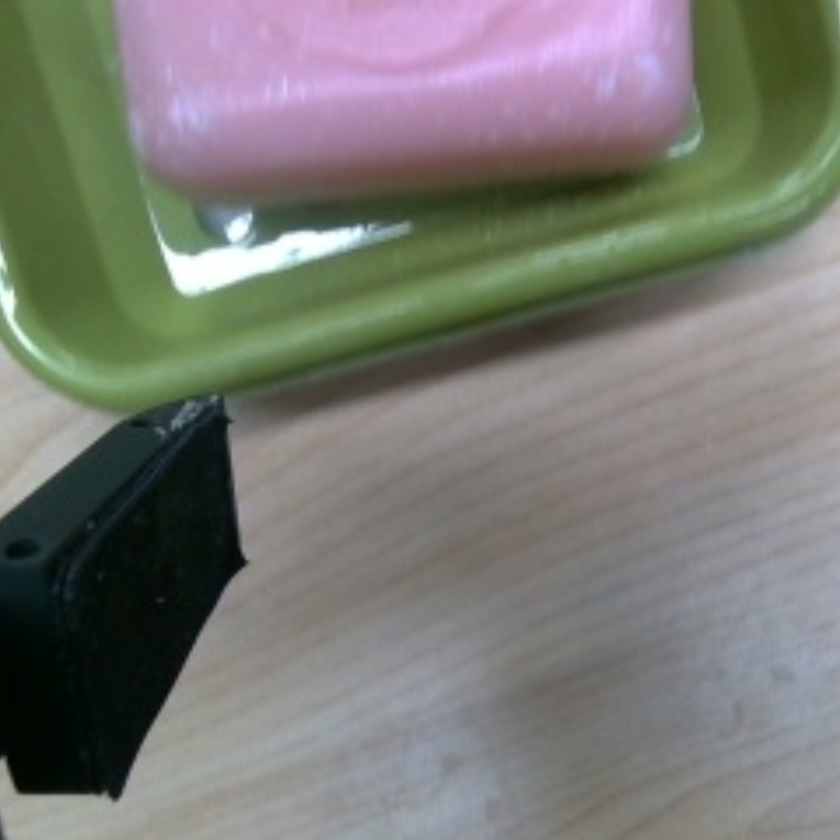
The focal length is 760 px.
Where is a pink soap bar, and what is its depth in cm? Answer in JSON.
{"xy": [407, 82], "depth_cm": 9.6}
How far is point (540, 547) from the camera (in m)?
0.145
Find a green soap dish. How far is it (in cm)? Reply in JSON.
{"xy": [442, 299], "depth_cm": 10.7}
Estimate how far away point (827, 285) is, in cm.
13.8
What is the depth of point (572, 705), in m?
0.149
